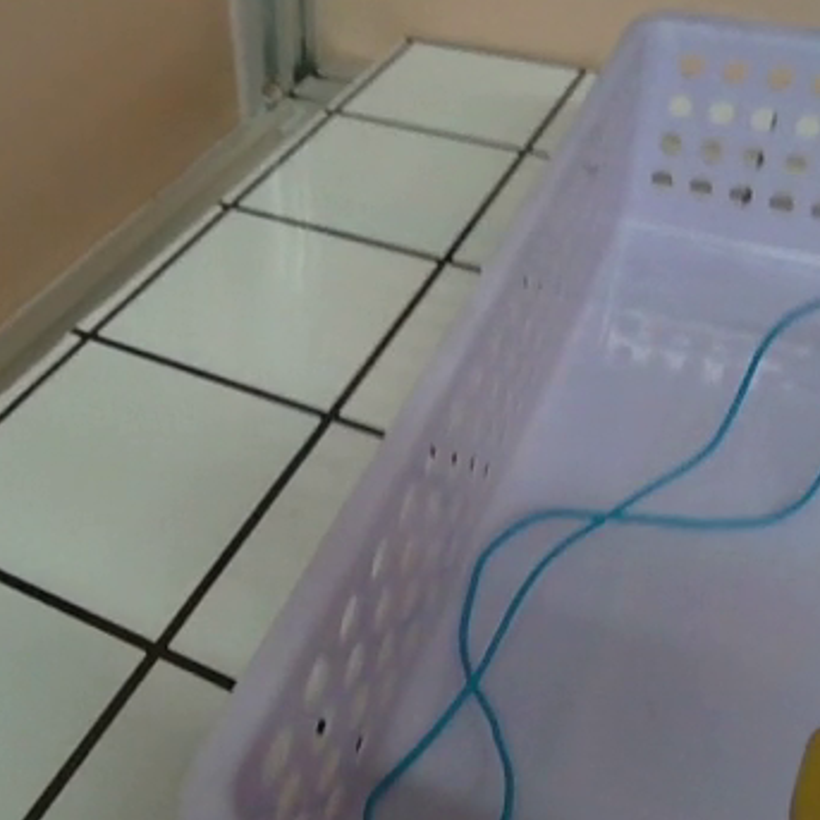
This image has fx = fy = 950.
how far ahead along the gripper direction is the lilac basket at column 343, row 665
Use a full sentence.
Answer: The forward distance from the fingertips along the tool axis to the lilac basket at column 343, row 665 is 2.7 in.
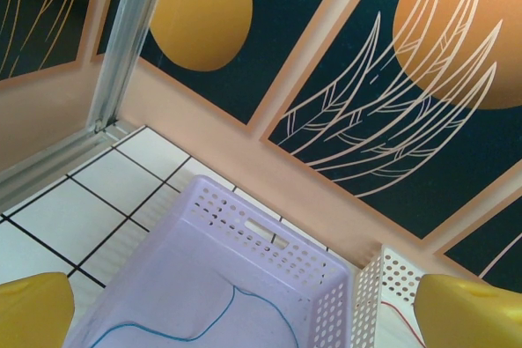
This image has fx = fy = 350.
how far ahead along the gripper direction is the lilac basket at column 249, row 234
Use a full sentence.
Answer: The forward distance from the fingertips along the tool axis to the lilac basket at column 249, row 234 is 13.1 in.
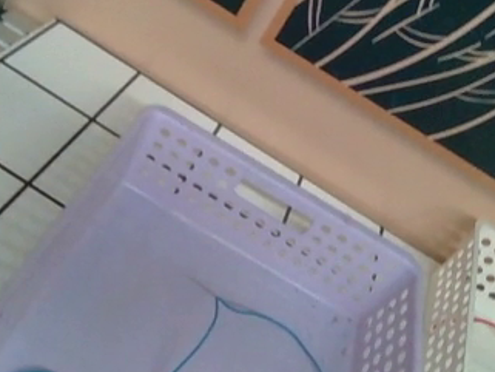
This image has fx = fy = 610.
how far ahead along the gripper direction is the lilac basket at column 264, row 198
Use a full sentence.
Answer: The forward distance from the fingertips along the tool axis to the lilac basket at column 264, row 198 is 13.5 in.
